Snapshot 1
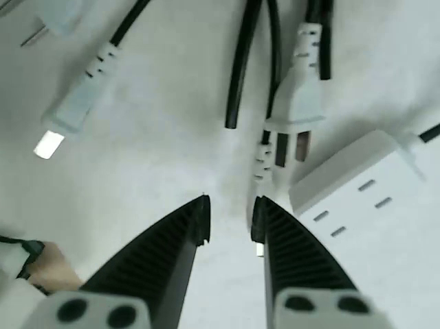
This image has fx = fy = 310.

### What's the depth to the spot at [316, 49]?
About 11.7 cm.

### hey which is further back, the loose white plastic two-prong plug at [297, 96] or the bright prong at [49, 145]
The bright prong is deeper.

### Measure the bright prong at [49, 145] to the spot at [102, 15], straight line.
Roughly 6.4 cm in a straight line.

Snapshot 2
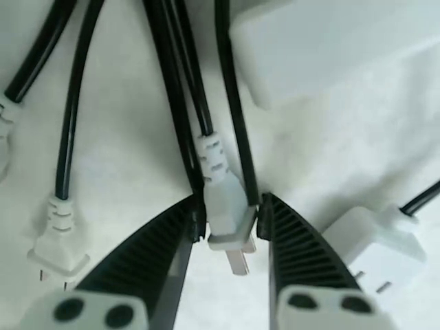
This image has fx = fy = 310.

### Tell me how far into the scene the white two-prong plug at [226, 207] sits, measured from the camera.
About 10.2 cm.

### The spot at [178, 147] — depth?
Roughly 11.1 cm.

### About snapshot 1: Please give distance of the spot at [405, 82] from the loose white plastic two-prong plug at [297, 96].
Approximately 4.4 cm.

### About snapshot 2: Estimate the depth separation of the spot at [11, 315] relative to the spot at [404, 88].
Approximately 7.2 cm.

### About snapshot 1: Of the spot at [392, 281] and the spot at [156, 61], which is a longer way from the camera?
The spot at [392, 281] is further away.

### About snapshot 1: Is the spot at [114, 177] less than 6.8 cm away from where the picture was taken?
no

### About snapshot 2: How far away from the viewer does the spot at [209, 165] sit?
It's roughly 10.0 cm from the lens.

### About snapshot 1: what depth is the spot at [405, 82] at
It's 12.3 cm away.

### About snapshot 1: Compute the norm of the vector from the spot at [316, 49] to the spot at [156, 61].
About 6.2 cm apart.

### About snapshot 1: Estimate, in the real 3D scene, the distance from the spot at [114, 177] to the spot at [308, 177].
Somewhere around 9.2 cm.

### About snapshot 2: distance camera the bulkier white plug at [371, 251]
I'd estimate 10.6 cm.

